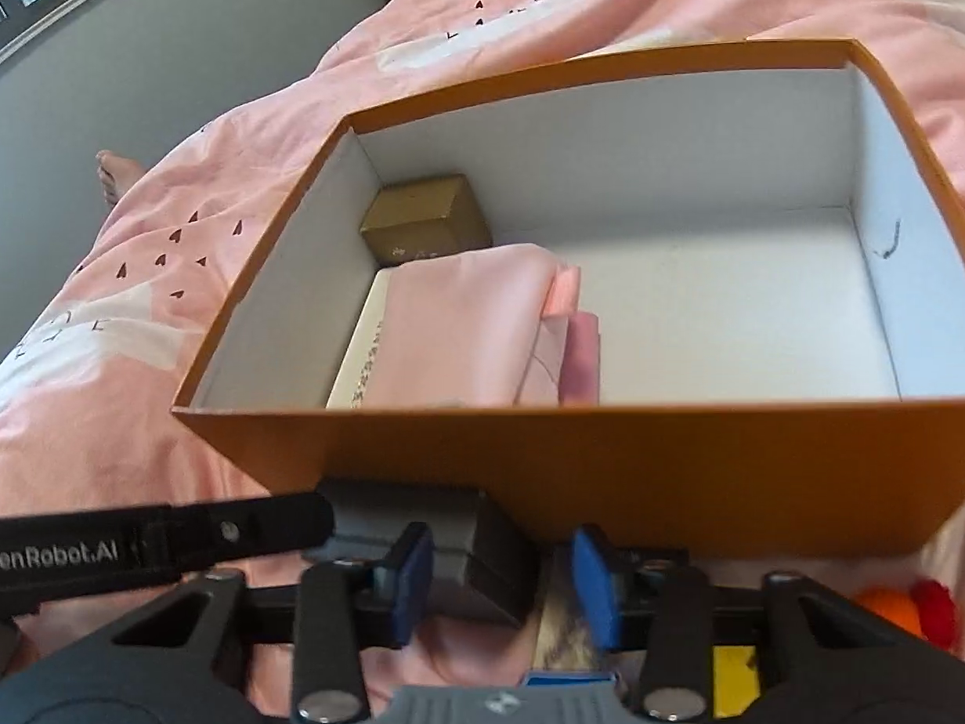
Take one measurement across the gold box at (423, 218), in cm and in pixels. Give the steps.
True span: about 7.5 cm
Endpoints: (359, 232), (480, 207)
Span in pixels = sqrt((480 - 359)^2 + (232 - 207)^2) = 124 px
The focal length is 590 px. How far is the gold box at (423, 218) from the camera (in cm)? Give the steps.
Distance from the camera = focal length * true span / span in pixels = 590 * 7.5 / 124 = 35.7 cm
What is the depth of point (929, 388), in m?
0.197
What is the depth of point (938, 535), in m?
0.193
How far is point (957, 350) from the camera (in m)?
0.168
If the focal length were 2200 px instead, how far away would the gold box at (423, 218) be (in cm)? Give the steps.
Distance from the camera = focal length * true span / span in pixels = 2200 * 7.5 / 124 = 133.1 cm
